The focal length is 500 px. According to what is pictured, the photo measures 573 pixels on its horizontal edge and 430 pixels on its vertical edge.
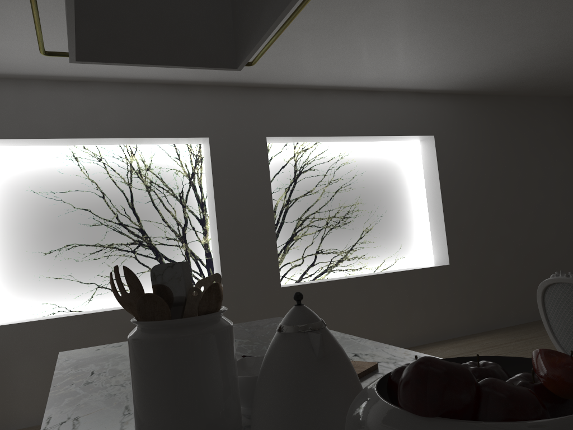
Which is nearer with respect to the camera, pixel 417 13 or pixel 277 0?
pixel 277 0

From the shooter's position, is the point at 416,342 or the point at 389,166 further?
the point at 389,166

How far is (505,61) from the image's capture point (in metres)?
4.17

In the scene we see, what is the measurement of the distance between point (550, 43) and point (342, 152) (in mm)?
1962

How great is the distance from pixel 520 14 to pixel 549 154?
8.72 feet

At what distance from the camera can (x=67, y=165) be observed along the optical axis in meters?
3.93

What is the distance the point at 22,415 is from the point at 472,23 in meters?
3.97

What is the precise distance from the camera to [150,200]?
163 inches

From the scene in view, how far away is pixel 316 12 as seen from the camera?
2.92 metres

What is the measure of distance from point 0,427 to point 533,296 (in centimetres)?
485

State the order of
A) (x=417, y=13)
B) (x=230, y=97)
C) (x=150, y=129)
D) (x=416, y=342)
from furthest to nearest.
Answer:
(x=416, y=342), (x=230, y=97), (x=150, y=129), (x=417, y=13)

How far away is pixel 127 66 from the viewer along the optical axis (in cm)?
346

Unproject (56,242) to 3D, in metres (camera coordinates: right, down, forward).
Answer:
(-1.78, 0.21, 3.85)

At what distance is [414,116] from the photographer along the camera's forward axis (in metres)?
4.78

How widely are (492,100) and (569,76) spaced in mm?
716

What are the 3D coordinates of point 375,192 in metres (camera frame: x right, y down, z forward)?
(0.90, -0.22, 5.01)

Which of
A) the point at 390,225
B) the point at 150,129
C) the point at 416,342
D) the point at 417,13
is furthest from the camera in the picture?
the point at 390,225

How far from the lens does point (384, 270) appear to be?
4.96 metres

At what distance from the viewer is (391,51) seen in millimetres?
3677

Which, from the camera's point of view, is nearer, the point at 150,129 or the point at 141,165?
the point at 150,129

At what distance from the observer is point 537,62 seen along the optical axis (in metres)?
4.28

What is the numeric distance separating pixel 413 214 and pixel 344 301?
141 centimetres

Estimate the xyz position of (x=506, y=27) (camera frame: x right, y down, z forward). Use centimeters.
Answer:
(153, -130, 344)
